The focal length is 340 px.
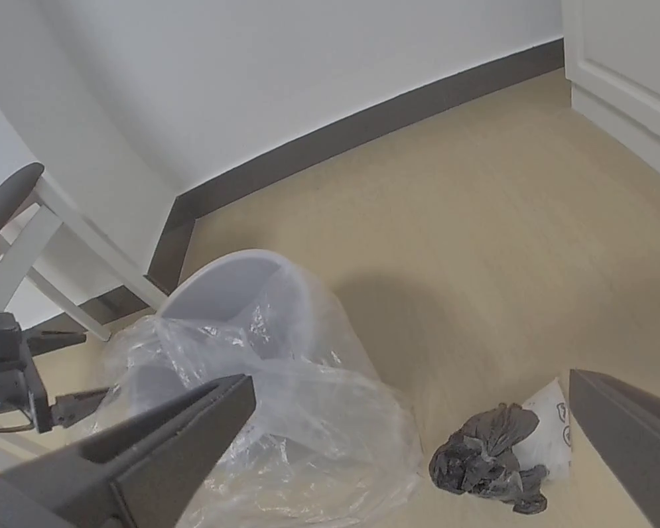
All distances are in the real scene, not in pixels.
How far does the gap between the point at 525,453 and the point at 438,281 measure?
307mm

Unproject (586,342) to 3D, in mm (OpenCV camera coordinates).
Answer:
(332, 118, 373)

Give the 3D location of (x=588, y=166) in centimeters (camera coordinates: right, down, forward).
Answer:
(49.7, -17.9, 52.0)

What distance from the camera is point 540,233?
498 mm

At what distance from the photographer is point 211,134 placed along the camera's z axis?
0.840 meters

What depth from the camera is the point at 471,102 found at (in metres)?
0.808

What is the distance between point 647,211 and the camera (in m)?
0.412

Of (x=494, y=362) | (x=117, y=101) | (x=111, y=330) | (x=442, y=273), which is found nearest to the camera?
(x=494, y=362)

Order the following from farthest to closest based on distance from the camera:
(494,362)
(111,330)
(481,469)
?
(111,330), (494,362), (481,469)

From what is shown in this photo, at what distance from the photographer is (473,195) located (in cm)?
61.6

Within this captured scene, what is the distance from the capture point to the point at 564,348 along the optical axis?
0.385 m

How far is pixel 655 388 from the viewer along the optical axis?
294 millimetres

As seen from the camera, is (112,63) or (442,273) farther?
(112,63)

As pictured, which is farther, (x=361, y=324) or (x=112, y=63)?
(x=112, y=63)

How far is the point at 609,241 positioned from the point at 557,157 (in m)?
0.236

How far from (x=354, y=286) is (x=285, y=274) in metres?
0.281

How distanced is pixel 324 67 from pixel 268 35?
152 mm

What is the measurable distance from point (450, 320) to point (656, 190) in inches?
17.50

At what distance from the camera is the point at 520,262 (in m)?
0.489

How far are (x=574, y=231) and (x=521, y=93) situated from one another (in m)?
0.510

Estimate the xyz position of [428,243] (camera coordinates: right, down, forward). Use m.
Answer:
(0.176, -0.034, 0.598)

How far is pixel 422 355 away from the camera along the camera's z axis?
48.2 cm

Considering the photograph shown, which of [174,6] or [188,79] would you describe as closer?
[174,6]
